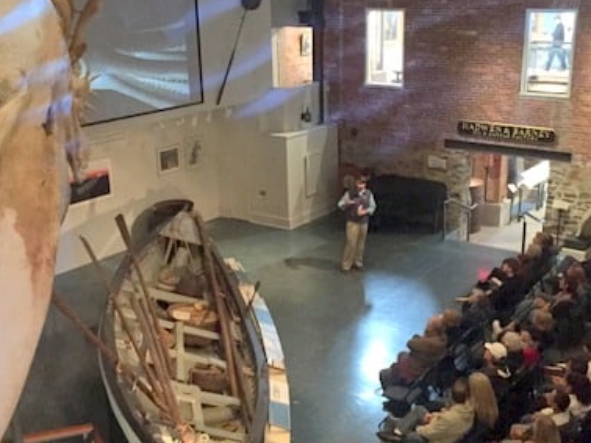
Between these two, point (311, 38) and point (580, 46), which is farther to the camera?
point (311, 38)

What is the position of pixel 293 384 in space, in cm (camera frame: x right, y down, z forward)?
(-2, 151, 783)

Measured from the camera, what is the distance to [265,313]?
7.63m

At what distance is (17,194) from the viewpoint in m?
2.05

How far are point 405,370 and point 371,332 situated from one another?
7.43ft

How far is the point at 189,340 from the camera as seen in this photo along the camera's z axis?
23.2ft

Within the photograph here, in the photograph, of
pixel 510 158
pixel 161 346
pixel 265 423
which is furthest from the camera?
pixel 510 158

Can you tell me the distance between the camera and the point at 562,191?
1146 centimetres

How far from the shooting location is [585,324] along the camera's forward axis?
7900 millimetres

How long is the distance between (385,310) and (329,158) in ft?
14.1

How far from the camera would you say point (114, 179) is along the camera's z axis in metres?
11.1

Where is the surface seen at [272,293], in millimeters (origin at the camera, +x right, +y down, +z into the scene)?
(-266, 851, 9989)

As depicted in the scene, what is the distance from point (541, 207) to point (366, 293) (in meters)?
5.81

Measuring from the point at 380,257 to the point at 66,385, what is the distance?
16.1 ft

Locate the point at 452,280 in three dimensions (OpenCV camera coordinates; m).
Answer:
(1.95, 0.74, 10.41)

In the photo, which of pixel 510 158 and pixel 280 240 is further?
pixel 510 158

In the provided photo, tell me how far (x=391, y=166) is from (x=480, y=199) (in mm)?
1667

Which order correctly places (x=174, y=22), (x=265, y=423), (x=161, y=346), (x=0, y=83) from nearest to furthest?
(x=0, y=83), (x=265, y=423), (x=161, y=346), (x=174, y=22)

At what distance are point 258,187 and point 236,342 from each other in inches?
238

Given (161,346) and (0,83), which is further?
(161,346)

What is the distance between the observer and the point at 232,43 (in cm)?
1071

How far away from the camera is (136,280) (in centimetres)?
744

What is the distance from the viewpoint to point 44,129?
2266 mm
